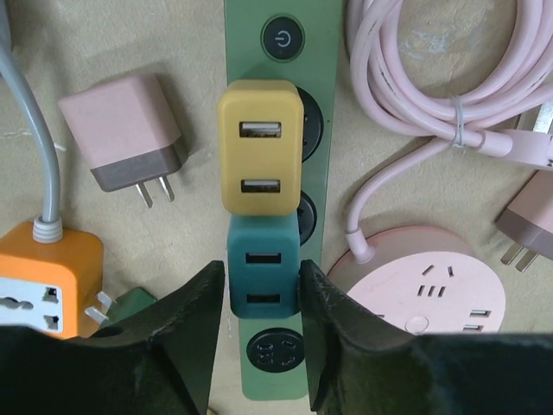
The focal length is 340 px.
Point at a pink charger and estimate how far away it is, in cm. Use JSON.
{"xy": [122, 123], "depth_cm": 14.4}
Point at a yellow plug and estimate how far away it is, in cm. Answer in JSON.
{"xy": [260, 111], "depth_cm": 9.7}
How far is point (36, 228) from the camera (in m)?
0.174
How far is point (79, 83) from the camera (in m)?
0.160
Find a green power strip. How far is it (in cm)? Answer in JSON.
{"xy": [282, 39], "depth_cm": 13.0}
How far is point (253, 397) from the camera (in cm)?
22.2
